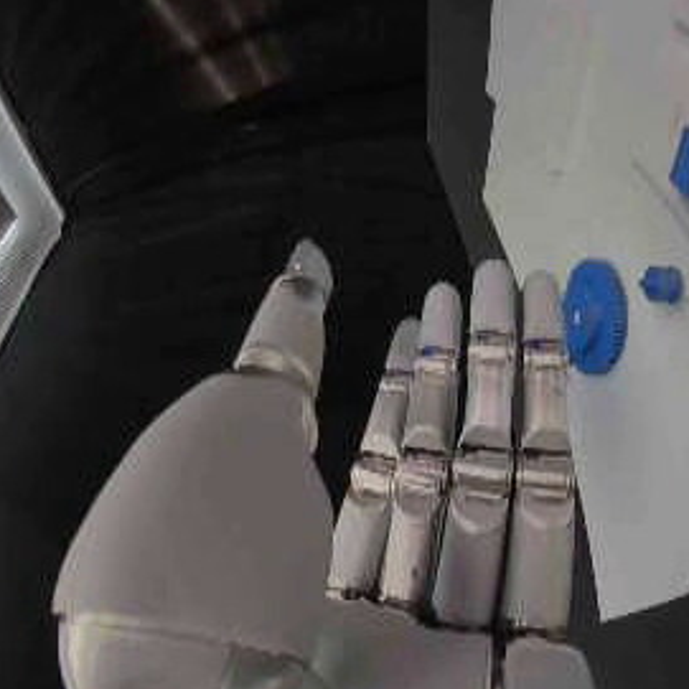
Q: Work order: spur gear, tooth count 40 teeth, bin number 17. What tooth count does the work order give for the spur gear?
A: The work order gives a tooth count of 40 teeth.
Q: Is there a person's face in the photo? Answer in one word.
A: No
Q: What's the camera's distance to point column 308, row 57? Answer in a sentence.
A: The camera is 115.3 cm from point column 308, row 57.
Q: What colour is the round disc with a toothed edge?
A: The round toothed disc is blue.
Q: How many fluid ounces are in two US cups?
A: 16 fluid ounces
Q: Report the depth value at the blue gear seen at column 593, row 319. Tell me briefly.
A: 18.5 cm, roughly.
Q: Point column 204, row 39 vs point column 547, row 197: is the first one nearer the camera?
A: No.
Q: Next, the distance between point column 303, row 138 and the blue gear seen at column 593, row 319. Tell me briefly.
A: Roughly 140.5 cm.
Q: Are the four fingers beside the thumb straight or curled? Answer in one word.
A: Straight
